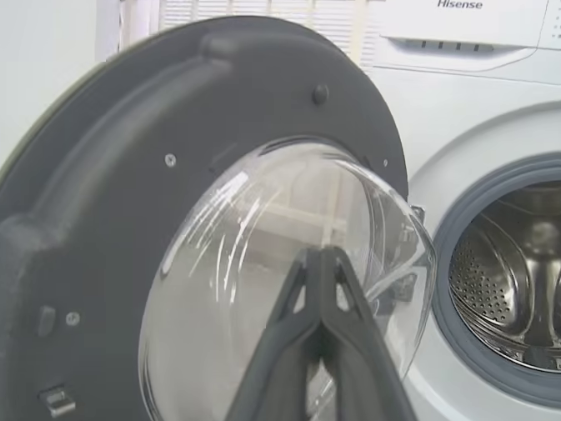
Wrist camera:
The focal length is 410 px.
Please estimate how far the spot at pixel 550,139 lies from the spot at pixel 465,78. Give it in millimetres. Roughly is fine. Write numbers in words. one hundred twenty-three millimetres
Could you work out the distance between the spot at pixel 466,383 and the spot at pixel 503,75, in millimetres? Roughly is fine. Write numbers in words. four hundred sixteen millimetres
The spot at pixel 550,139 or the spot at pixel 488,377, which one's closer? the spot at pixel 550,139
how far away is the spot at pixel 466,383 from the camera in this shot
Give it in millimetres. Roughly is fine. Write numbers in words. five hundred fifty-three millimetres
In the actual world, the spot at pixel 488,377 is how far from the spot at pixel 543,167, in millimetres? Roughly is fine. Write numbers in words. two hundred ninety-two millimetres
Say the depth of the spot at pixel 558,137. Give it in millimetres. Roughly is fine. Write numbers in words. four hundred forty millimetres
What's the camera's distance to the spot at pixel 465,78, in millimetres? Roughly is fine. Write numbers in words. four hundred seventy-one millimetres
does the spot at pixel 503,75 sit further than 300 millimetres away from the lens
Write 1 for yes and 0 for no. 1
